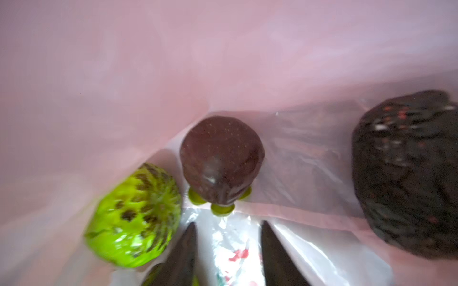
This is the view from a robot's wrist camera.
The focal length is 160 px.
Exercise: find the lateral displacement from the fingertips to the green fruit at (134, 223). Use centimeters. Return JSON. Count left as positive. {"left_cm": 6.4}
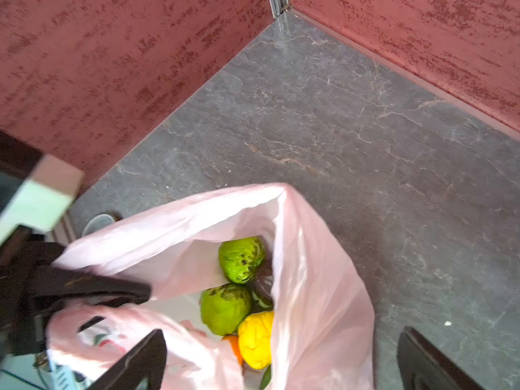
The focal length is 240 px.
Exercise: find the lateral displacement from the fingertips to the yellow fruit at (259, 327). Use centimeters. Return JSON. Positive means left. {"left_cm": 1.7}
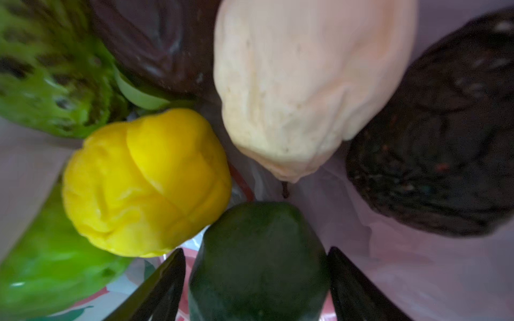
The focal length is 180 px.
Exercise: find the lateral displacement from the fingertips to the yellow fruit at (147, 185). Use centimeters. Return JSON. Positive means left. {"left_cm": 4.0}
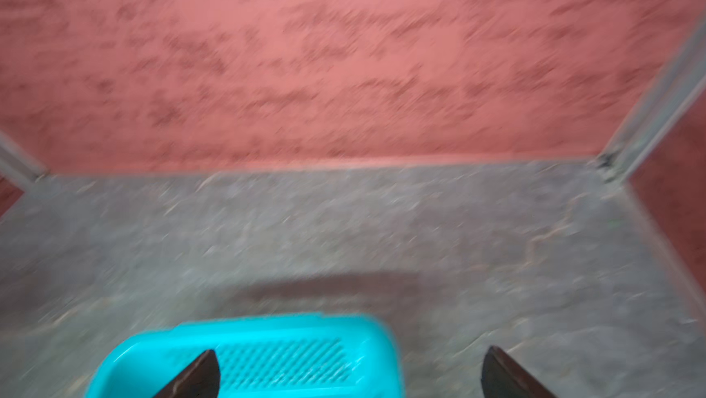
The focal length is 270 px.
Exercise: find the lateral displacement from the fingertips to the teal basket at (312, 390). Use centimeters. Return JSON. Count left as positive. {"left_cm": 3.6}
